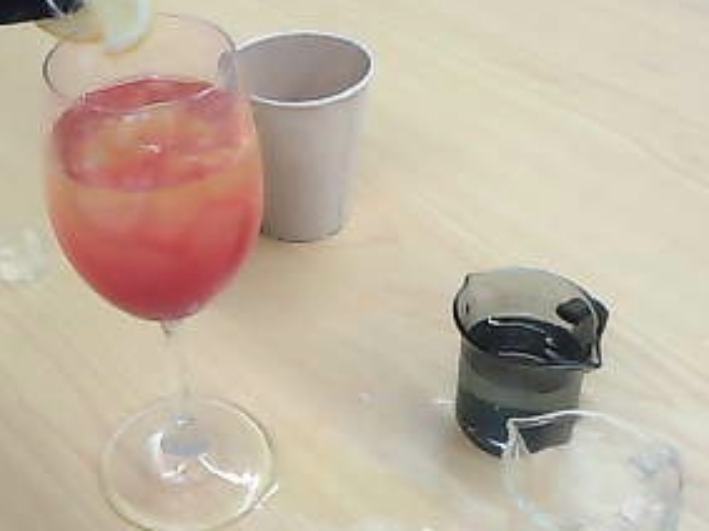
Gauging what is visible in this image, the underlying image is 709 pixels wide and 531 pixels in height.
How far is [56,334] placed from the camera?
0.555 metres

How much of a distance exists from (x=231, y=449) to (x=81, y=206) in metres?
0.169

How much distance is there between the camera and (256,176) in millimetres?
392

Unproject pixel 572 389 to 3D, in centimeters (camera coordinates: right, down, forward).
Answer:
(8.7, 5.0, 48.2)

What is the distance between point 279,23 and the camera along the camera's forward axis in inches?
31.61

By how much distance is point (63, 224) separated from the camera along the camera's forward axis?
38.0 centimetres

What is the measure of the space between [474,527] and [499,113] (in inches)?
12.20

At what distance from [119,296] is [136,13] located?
3.87 inches

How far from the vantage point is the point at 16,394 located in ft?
1.720

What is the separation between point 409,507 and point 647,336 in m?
0.155

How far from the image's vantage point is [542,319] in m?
0.506

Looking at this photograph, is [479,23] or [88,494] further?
[479,23]

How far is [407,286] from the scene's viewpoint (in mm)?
587

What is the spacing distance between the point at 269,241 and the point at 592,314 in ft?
0.610

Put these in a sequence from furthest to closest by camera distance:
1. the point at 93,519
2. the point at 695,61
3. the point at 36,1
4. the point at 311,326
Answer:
the point at 695,61
the point at 311,326
the point at 93,519
the point at 36,1

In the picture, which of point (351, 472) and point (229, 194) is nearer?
point (229, 194)

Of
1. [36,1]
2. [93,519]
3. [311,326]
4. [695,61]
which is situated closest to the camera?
[36,1]

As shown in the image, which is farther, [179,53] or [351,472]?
[351,472]

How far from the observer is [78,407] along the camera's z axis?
1.701 ft

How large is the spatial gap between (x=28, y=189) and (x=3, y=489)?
22.1 cm

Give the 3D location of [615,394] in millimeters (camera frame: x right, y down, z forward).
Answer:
(115, 57, 534)

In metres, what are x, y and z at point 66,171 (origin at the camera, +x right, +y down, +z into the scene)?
(-0.095, -0.031, 0.369)

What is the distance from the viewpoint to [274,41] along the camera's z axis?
597 millimetres
